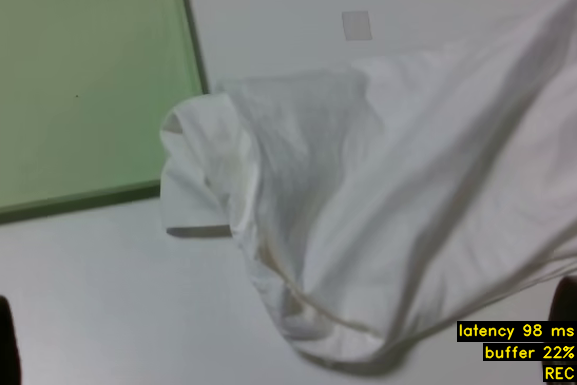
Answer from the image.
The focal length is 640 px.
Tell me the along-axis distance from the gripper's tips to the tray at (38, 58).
Approximately 9.9 inches.

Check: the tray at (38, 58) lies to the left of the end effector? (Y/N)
Y

